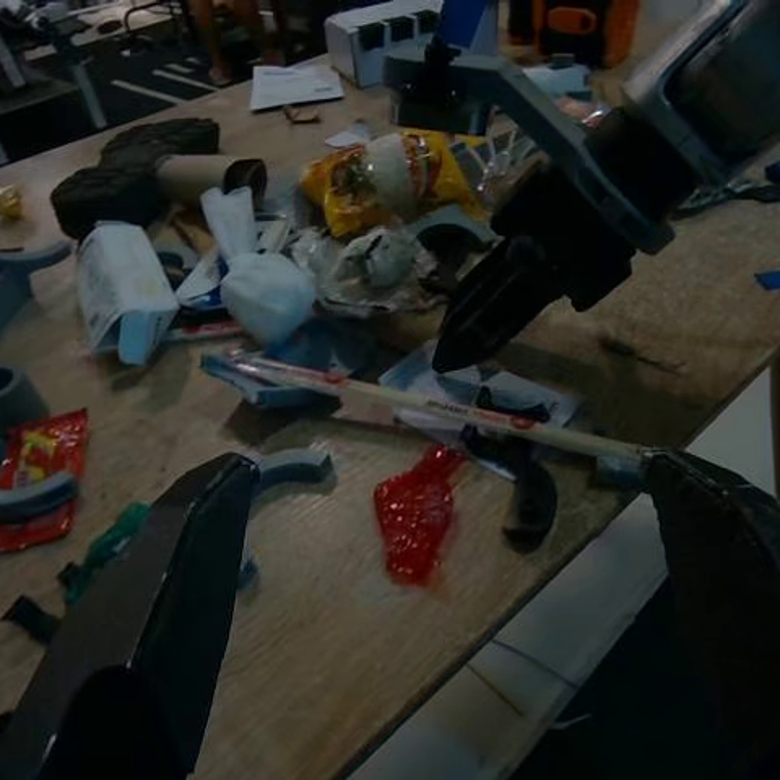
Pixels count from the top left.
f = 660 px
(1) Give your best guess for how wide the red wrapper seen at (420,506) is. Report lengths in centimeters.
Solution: Probably around 3.3 centimeters.
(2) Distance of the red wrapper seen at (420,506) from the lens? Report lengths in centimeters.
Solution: The camera is 27.2 centimeters from the red wrapper seen at (420,506).
